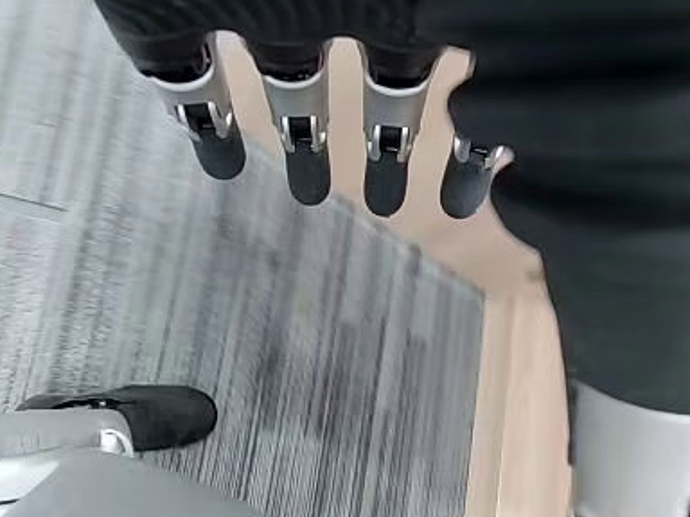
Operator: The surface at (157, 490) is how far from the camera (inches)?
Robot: 7 inches.
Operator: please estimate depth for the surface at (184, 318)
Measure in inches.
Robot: 22 inches.
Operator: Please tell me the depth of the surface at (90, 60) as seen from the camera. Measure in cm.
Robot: 60 centimeters.
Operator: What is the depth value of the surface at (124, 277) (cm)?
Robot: 56 centimeters.
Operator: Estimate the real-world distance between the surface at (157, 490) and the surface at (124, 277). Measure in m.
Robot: 0.42 meters.
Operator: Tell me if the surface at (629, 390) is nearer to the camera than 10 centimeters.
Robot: Yes.
